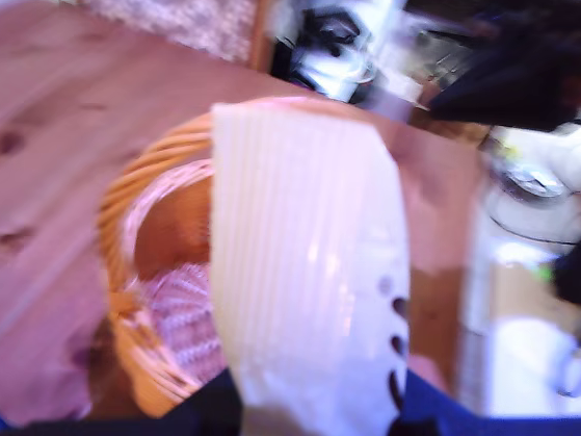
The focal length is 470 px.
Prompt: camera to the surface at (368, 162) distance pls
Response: 0.077 m

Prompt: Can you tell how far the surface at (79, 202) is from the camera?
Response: 0.492 m

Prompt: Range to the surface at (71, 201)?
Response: 0.491 m

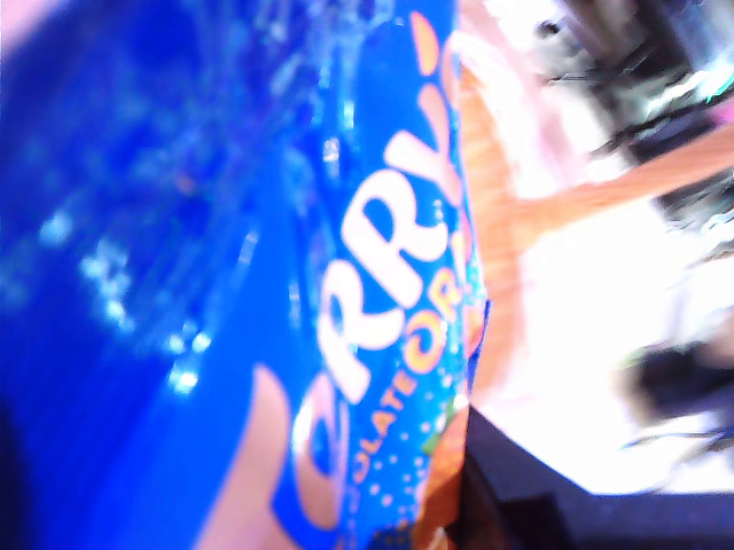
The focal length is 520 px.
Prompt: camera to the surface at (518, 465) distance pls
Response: 0.086 m

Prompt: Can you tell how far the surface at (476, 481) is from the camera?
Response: 0.087 m

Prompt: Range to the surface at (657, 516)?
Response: 0.054 m

